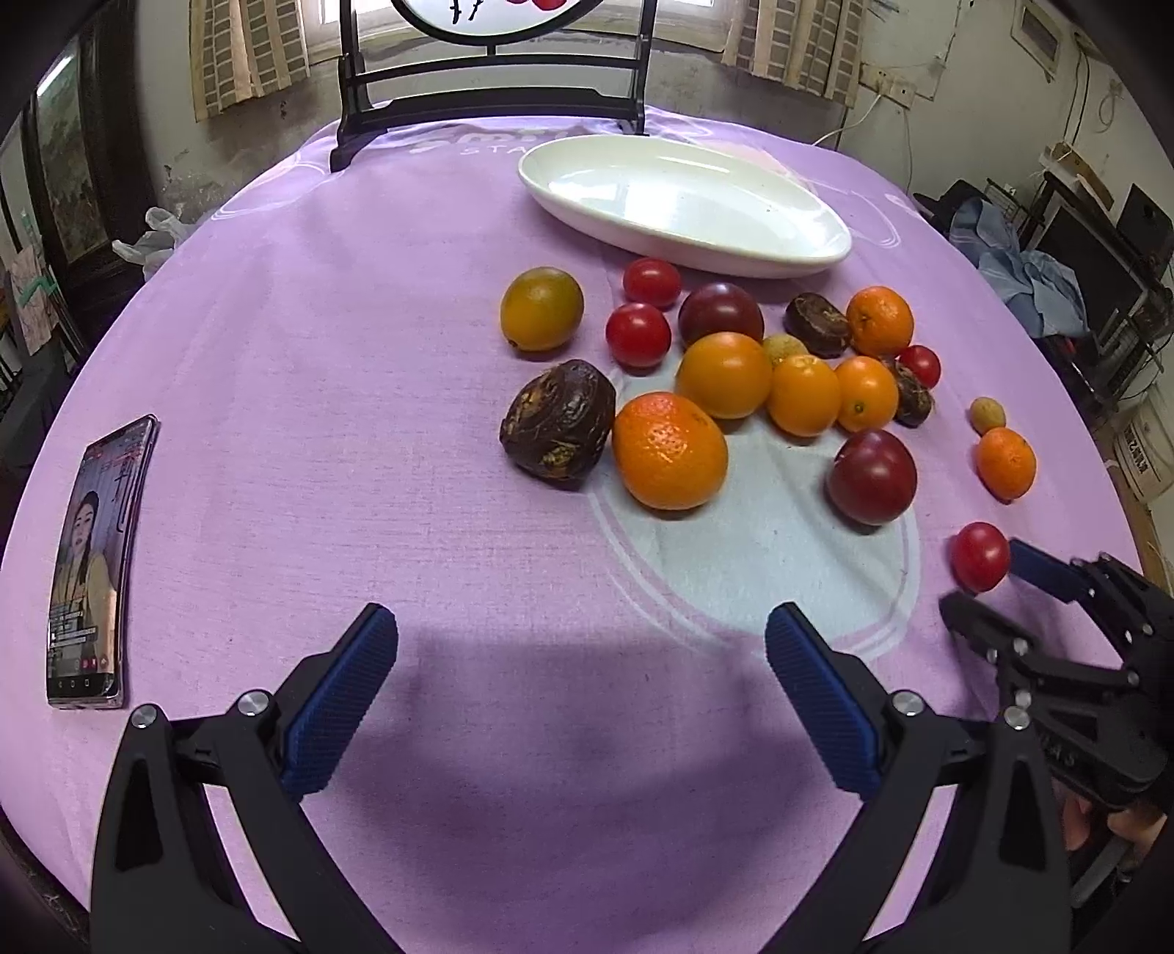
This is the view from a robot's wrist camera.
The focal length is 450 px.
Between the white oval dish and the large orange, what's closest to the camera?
large orange

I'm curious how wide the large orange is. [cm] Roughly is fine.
4

